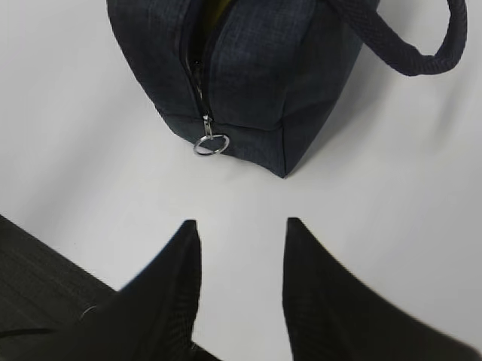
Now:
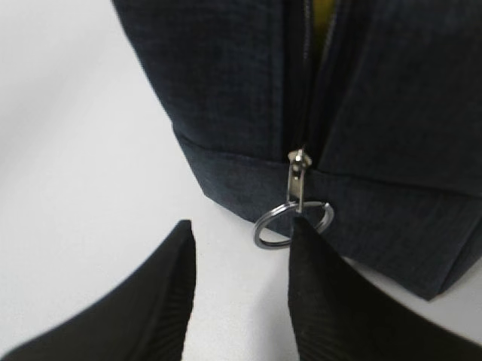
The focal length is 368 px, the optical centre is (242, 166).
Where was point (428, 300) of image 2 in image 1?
[283, 178]
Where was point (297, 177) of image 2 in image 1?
[207, 125]
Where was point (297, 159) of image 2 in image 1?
[206, 118]
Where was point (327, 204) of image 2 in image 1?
[224, 135]
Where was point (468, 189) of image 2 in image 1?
[265, 128]
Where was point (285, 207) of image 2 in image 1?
[206, 137]
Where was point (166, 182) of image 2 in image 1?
[148, 125]
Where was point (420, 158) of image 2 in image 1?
[243, 118]
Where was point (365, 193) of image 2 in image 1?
[235, 130]
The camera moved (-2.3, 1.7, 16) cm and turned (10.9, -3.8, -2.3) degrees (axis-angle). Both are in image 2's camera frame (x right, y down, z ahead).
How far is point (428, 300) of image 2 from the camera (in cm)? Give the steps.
Match in image 1: (283, 178)
Lens distortion: small
With the camera's turn undone = (283, 178) rotated by (-10.9, 3.8, 2.3) degrees = (307, 252)
Disparity in x = 307 - 428 = -121 px
Pixels from centre = 307 - 242 = 65 px
Depth = (focal length * move right - pixels from centre * move ahead) / disparity = (368 * (-2.3) - 65 * 16) / (-121) = (-846.4 - 1040) / (-121) = -1886.4 / (-121) = 15.6 cm
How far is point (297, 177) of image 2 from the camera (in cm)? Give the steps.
Match in image 1: (207, 125)
Lens distortion: small
With the camera's turn undone = (207, 125) rotated by (-10.9, 3.8, 2.3) degrees = (232, 194)
Disparity in x = 232 - 297 = -65 px
Pixels from centre = 232 - 242 = -10 px
Depth = (focal length * move right - pixels from centre * move ahead) / disparity = (368 * (-2.3) - (-10) * 16) / (-65) = (-846.4 - (-160)) / (-65) = -686.4 / (-65) = 10.6 cm
